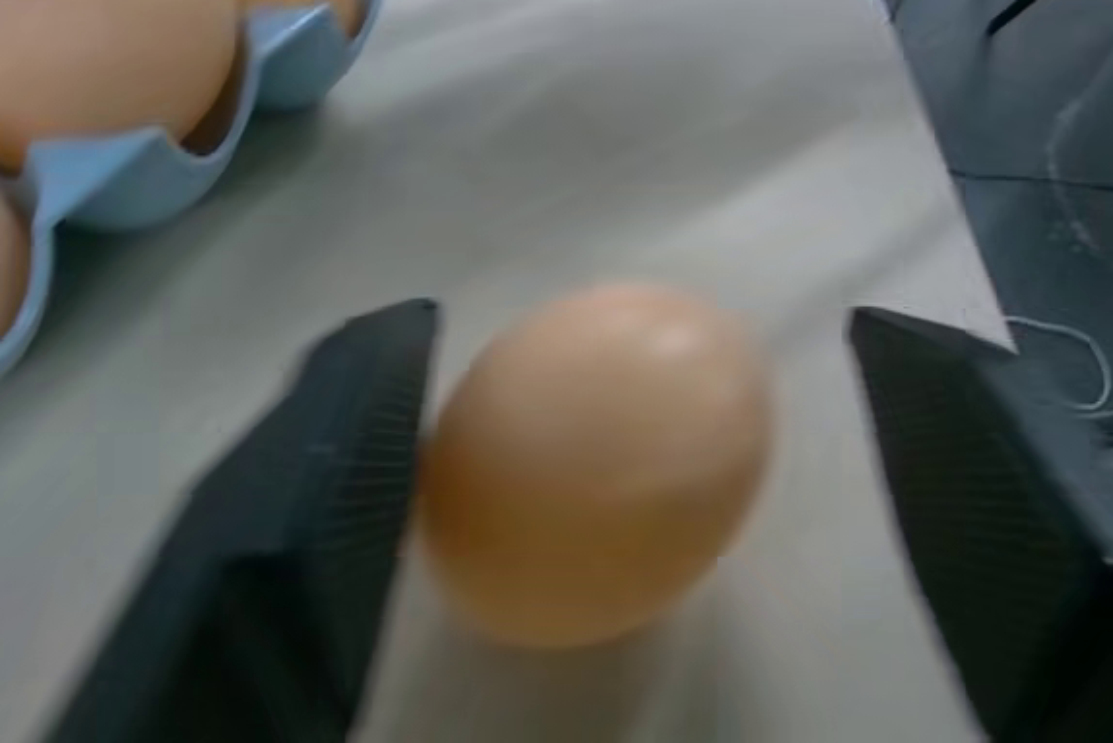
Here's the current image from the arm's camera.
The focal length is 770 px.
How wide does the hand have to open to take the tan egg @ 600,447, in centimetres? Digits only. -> 3.8
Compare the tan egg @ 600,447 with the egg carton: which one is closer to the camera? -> tan egg
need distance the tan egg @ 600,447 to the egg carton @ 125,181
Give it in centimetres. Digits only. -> 9.4
